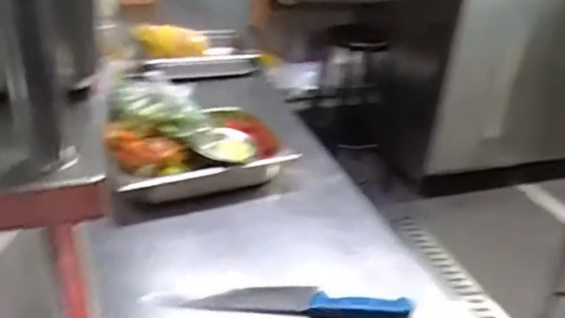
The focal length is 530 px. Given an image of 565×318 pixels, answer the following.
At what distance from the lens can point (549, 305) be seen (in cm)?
179.9

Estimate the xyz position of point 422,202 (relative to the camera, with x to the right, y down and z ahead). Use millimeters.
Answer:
(662, 204, 2508)

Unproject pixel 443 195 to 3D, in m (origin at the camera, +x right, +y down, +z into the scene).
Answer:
(0.798, 0.181, 2.624)

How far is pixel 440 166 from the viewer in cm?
254.4

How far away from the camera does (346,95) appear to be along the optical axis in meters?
2.778

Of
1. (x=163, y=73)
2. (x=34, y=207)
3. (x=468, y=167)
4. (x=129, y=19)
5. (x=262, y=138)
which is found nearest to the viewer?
(x=34, y=207)

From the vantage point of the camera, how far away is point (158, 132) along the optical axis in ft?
3.049

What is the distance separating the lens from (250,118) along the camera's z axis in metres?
1.129

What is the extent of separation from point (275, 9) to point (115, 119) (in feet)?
5.267

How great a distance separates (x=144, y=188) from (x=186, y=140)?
11.3 cm

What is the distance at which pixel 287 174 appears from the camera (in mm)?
1050

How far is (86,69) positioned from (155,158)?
35.4 cm

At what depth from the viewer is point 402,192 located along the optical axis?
8.150 feet

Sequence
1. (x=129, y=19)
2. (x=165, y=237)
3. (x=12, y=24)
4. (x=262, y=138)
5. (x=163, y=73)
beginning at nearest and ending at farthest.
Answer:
(x=12, y=24) → (x=165, y=237) → (x=262, y=138) → (x=163, y=73) → (x=129, y=19)

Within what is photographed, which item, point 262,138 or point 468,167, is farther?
point 468,167

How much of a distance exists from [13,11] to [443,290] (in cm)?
182.7

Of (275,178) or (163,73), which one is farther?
(163,73)

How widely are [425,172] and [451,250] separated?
0.385m

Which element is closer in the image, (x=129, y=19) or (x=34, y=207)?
(x=34, y=207)

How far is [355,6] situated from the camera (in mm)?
2586

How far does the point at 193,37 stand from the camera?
1.517m

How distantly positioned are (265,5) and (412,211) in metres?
1.163

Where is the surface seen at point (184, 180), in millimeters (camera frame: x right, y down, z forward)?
(-162, 36, 877)
